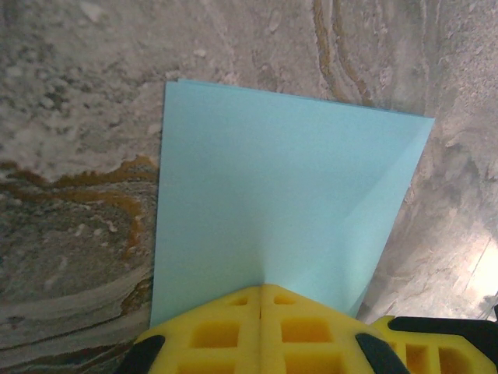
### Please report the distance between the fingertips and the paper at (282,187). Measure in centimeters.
3.8

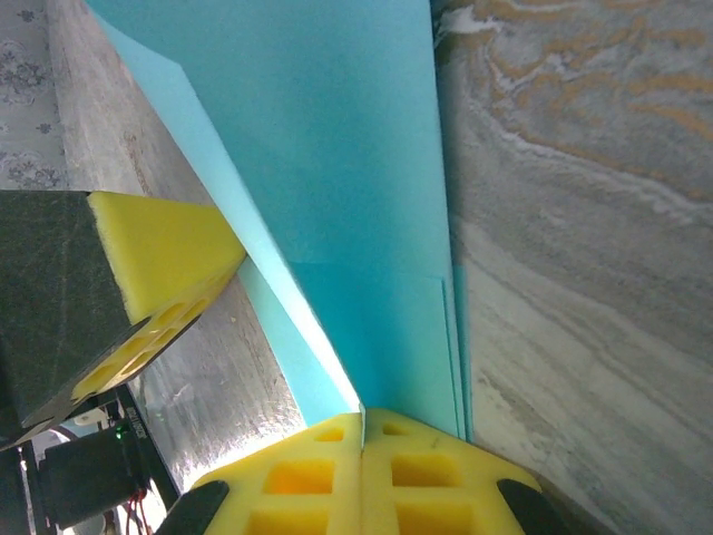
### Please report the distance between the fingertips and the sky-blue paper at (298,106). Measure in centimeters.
6.9

